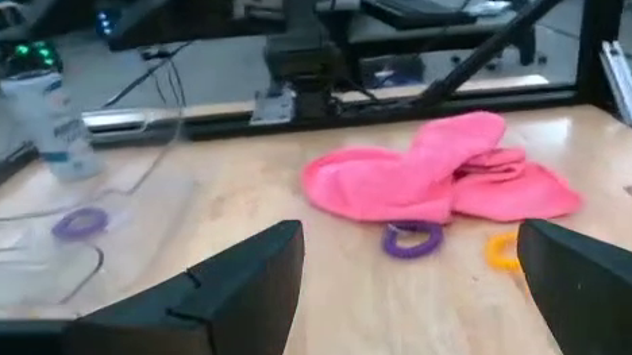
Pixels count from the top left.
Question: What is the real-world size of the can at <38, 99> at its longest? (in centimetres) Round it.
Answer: 13 cm.

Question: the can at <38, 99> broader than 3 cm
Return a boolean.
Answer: True

